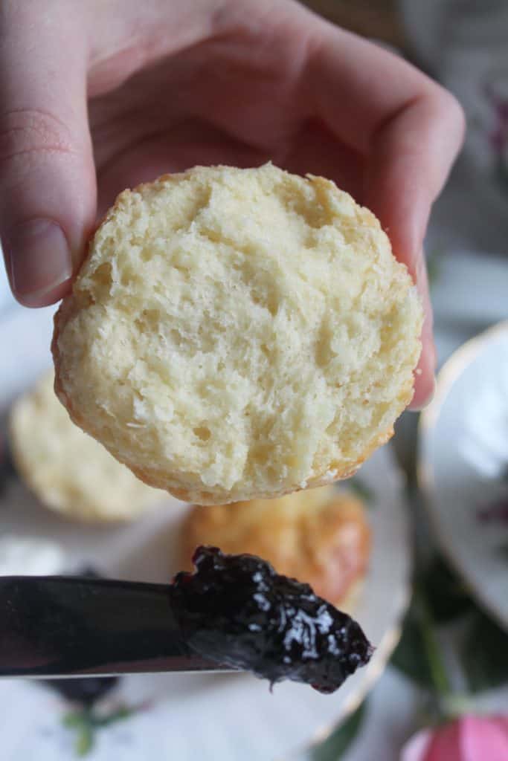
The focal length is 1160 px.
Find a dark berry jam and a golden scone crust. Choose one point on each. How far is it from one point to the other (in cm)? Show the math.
Dark berry jam: at (265, 622), depth: about 19.8 cm
Golden scone crust: at (239, 335), depth: about 19.7 cm
Offset in the image plane: about 4.9 cm
Depth offset = 19.8 - 19.7 = 0.1 cm
Total distance = sqrt(offset in the image plane^2 + depth offset^2) = sqrt(4.9^2 + 0.1^2) = 4.9 cm
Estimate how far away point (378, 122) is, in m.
0.280
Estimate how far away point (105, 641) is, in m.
0.208
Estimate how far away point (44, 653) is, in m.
0.208
